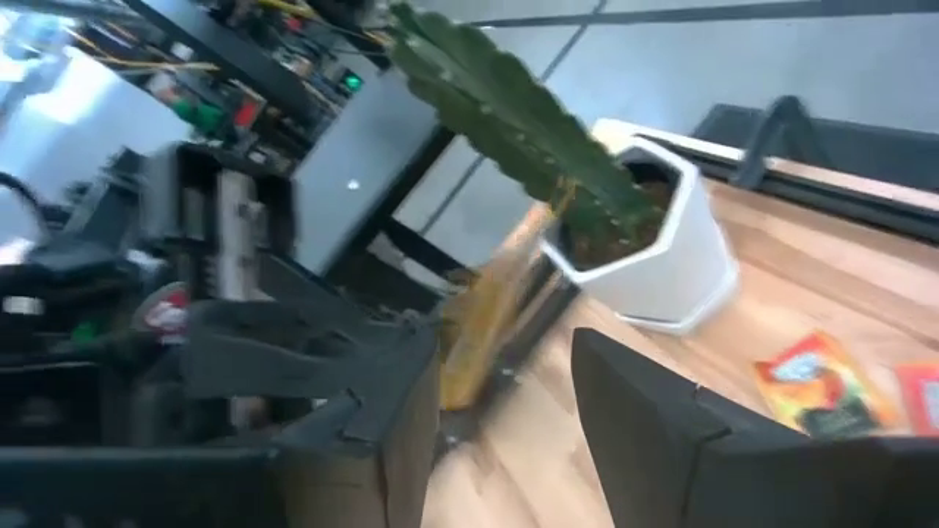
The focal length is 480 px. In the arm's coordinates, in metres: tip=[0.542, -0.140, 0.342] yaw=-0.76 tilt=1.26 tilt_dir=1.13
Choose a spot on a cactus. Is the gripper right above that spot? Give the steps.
Cactus: pixel (471, 79)
Spot straight below the gripper: below the picture
Gap right in the picture: about -0.034 m
Gap up in the picture: about 0.231 m
Picture right, in the arm's axes = (cos(yaw), sin(yaw)) = (cos(-0.76), sin(-0.76)) = (0.725, -0.689)
Picture up, in the arm's axes = (-sin(yaw), cos(yaw)) = (0.689, 0.725)
Move = gap right * picture right + gap up * picture up = -0.034 * (0.725, -0.689) + 0.231 * (0.689, 0.725) = (0.135, 0.191) m
Goal = tip + move = (0.542, -0.140) + (0.135, 0.191) = (0.677, 0.051) m
Distance to move = sqrt(0.135^2 + 0.191^2) = 0.234 m
Lined up (within 0.02 m)? 0.234 >= 0.02, so no
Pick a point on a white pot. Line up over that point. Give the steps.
White pot: pixel (663, 286)
Spot straight below the gripper: below the picture
Gap right in the picture: about -0.032 m
Gap up in the picture: about 0.203 m
Picture right, in the arm's axes = (cos(yaw), sin(yaw)) = (cos(-0.76), sin(-0.76)) = (0.725, -0.689)
Picture up, in the arm's axes = (-sin(yaw), cos(yaw)) = (0.689, 0.725)
Move = gap right * picture right + gap up * picture up = -0.032 * (0.725, -0.689) + 0.203 * (0.689, 0.725) = (0.117, 0.169) m
Goal = tip + move = (0.542, -0.140) + (0.117, 0.169) = (0.659, 0.029) m
Distance to move = sqrt(0.117^2 + 0.169^2) = 0.206 m
Lined up before the move (within 0.02 m)? 0.206 >= 0.02, so no
